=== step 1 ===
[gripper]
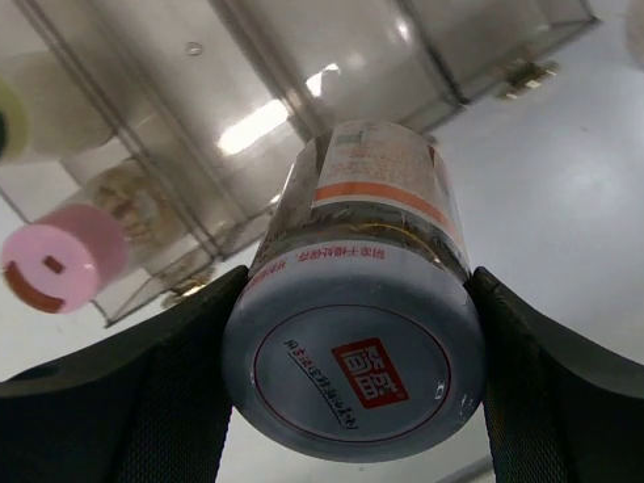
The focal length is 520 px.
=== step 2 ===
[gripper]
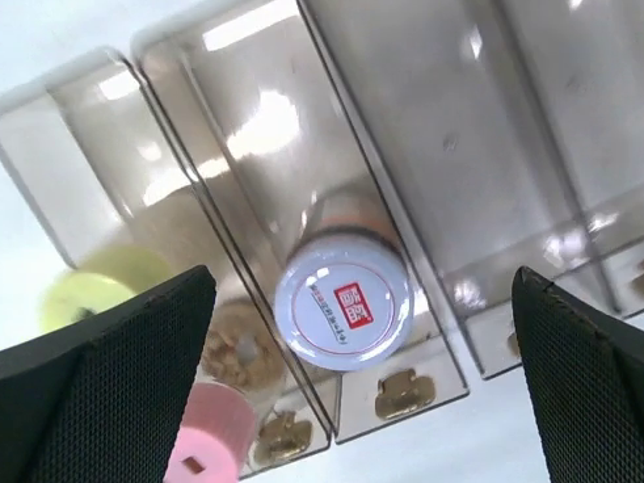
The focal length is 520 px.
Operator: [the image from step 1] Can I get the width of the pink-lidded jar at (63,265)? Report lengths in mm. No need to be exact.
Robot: approx. 46 millimetres
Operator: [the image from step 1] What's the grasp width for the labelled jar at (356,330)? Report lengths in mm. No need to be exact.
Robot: approx. 56 millimetres
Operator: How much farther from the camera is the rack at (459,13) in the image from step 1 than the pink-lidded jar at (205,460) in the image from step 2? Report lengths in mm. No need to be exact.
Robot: 84 millimetres
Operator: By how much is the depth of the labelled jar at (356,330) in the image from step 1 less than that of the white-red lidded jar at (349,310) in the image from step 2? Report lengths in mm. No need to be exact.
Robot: 118 millimetres
